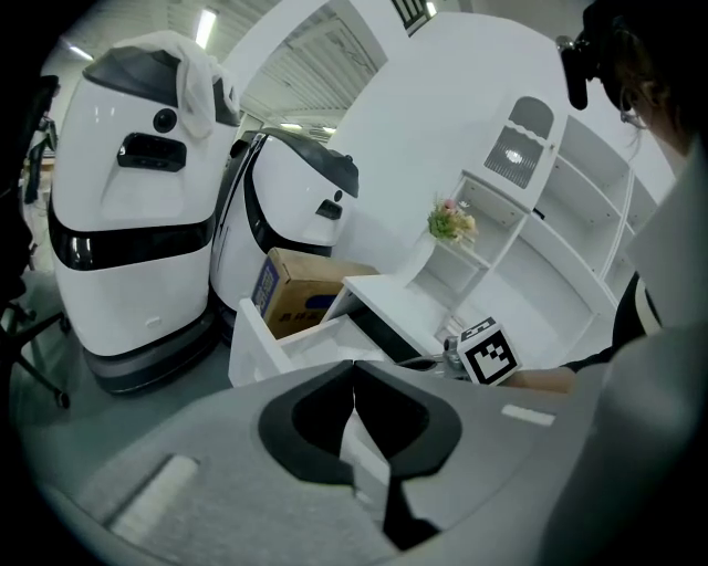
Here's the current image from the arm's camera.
deeper of the surface at 322,379 and the surface at 211,278: the surface at 211,278
the surface at 326,262 to the surface at 416,217 straight line: 0.615 m
the surface at 326,262 distance from lens: 0.636 m
front-most of the surface at 381,275, the surface at 291,359: the surface at 291,359
straight-line distance the surface at 397,196 to the surface at 381,275: 0.651 m
Distance (the surface at 291,359, the surface at 211,278): 0.715 m
depth at the surface at 397,196: 0.952 m
